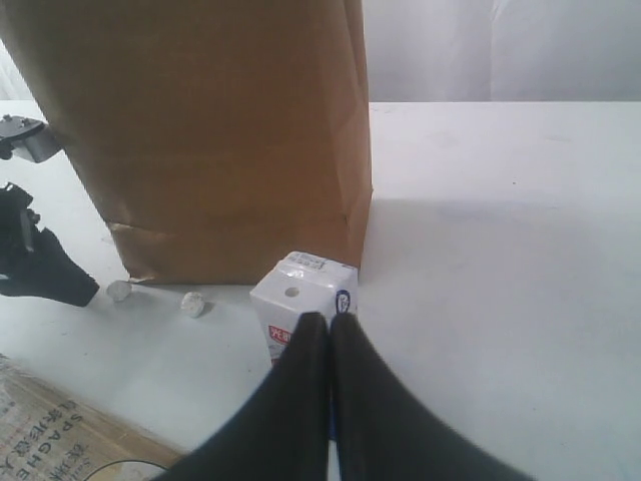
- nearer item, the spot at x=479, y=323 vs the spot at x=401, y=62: The spot at x=479, y=323
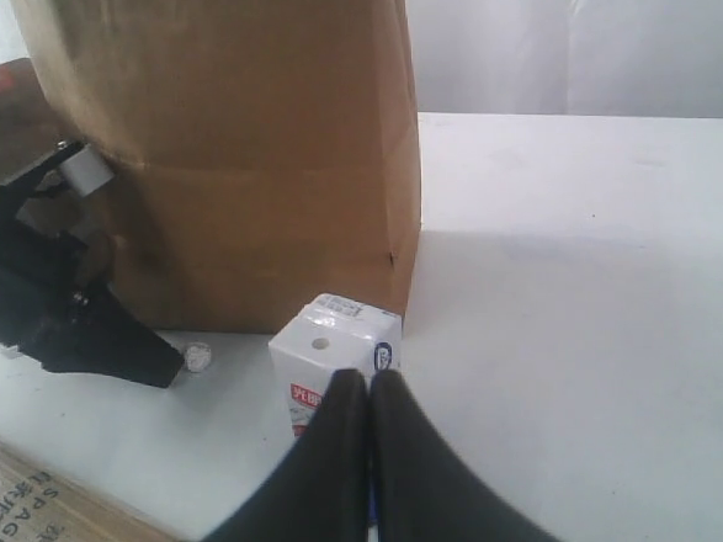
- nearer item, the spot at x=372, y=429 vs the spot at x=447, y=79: The spot at x=372, y=429
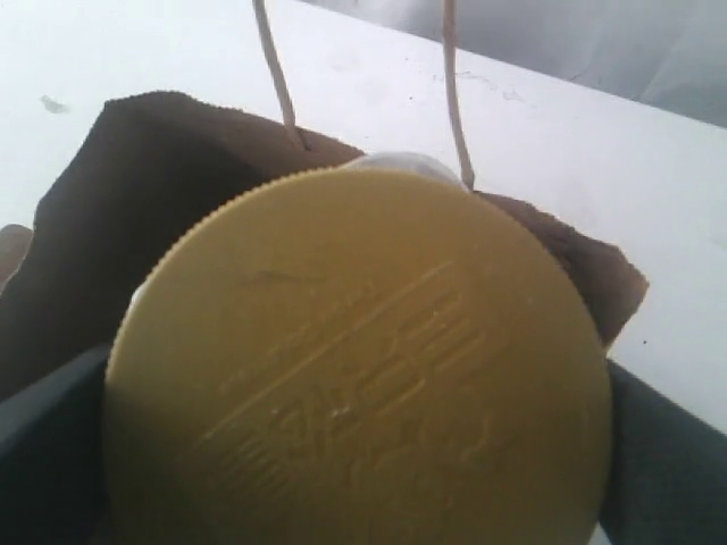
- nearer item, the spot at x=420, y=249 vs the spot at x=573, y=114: The spot at x=420, y=249
